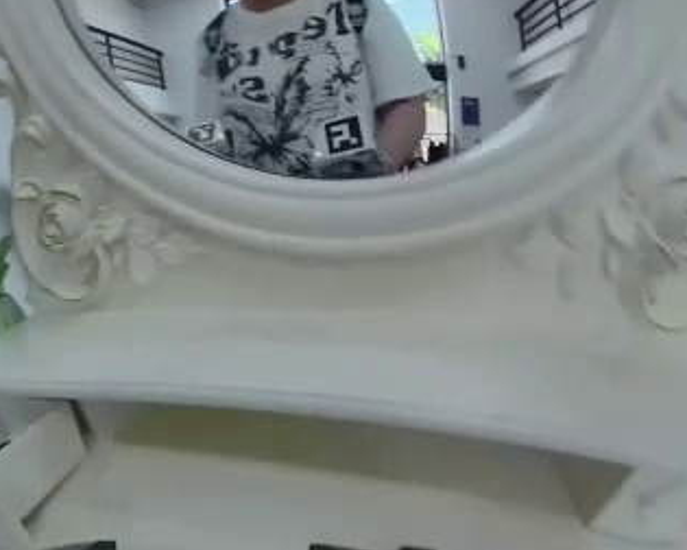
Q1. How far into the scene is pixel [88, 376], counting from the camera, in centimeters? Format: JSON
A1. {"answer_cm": 16.8}

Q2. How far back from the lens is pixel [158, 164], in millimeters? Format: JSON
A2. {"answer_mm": 223}

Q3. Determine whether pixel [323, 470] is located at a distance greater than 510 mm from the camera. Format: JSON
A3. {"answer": false}

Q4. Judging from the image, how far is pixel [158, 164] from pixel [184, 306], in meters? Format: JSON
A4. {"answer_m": 0.123}

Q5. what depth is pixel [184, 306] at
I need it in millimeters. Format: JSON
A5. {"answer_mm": 272}

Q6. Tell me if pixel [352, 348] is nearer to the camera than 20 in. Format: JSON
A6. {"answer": true}

